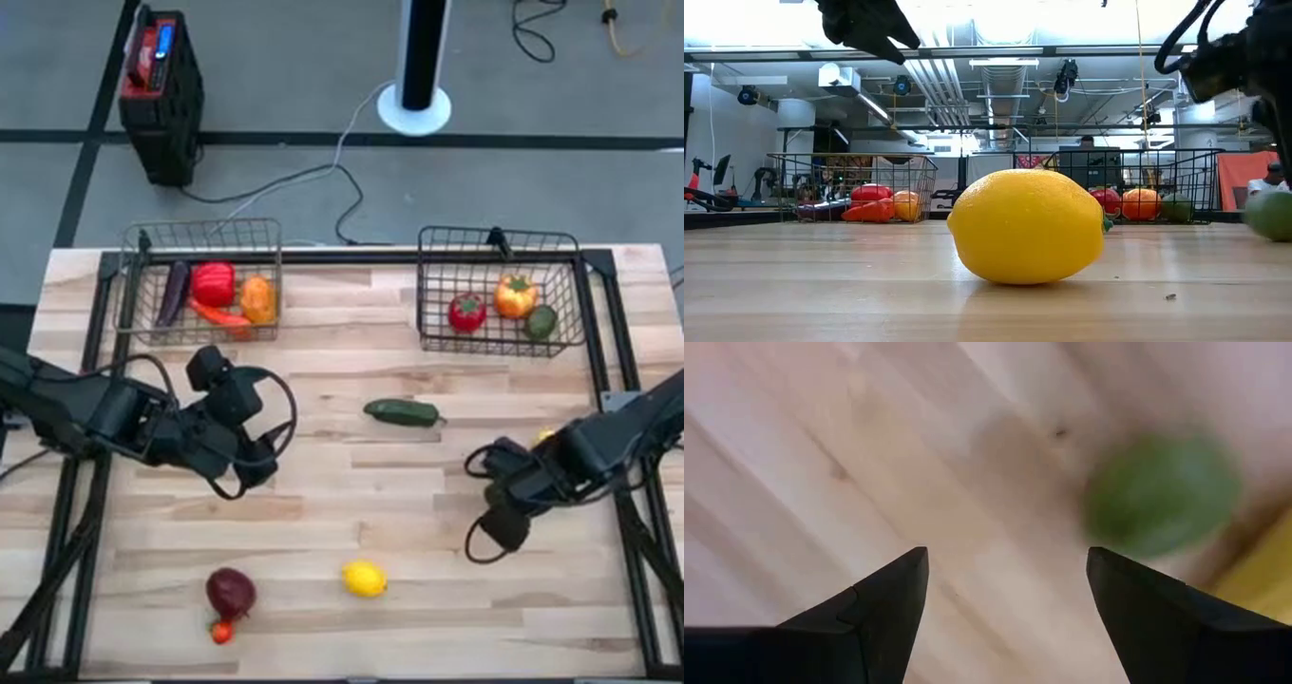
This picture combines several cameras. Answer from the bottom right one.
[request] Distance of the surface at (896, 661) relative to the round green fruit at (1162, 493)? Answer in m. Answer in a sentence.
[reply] The straight-line distance between the round green fruit at (1162, 493) and the surface at (896, 661) is 0.133 m.
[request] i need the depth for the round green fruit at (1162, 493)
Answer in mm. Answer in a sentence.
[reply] The round green fruit at (1162, 493) is at a depth of 144 mm.
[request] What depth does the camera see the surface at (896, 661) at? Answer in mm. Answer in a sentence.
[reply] The range from the camera to the surface at (896, 661) is 78 mm.
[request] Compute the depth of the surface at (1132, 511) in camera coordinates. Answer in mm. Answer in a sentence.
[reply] The estimated depth of the surface at (1132, 511) from the camera is 148 mm.
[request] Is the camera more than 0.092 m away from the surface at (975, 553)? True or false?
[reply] True
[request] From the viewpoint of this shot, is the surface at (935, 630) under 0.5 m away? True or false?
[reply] True
